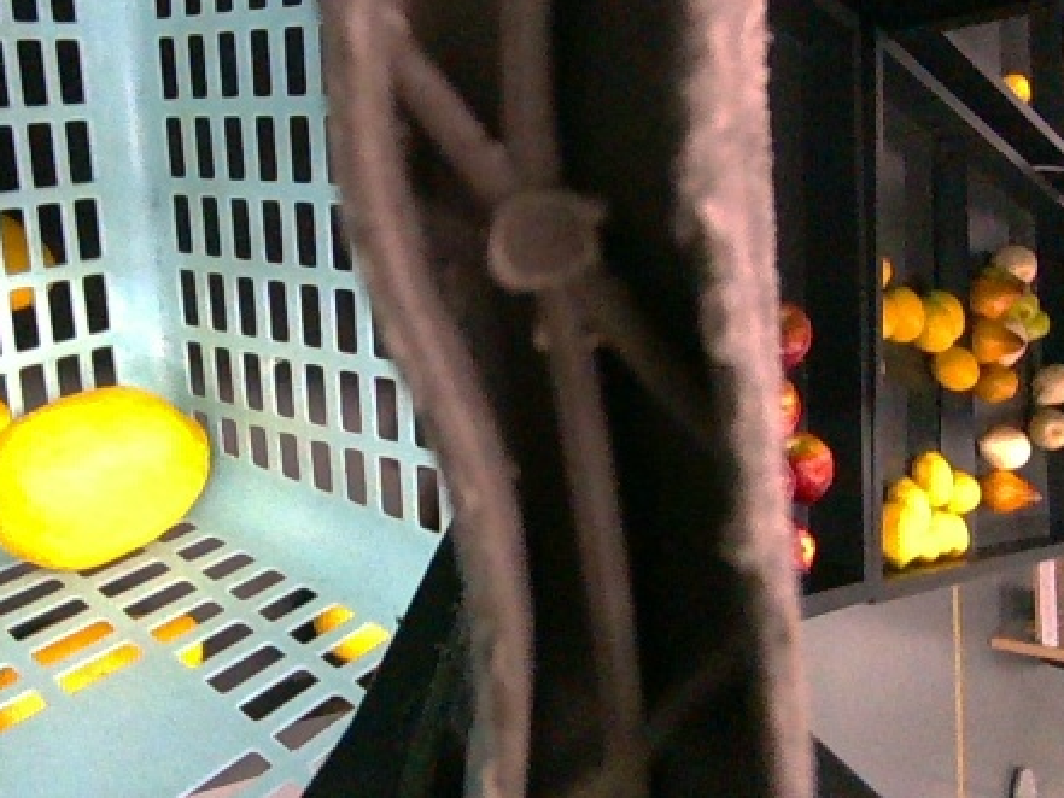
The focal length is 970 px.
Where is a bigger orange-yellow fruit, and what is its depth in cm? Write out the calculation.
Location: (90, 476)
Endpoints: (57, 401), (127, 551)
Span in the image = sqrt((127 - 57)^2 + (551 - 401)^2) = 166 px
Real span: about 5.7 cm
Distance = focal length * real span / span in the image = 970 * 5.7 / 166 = 33.3 cm
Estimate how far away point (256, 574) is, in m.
0.323
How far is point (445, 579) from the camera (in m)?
0.087
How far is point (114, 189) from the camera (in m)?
0.343
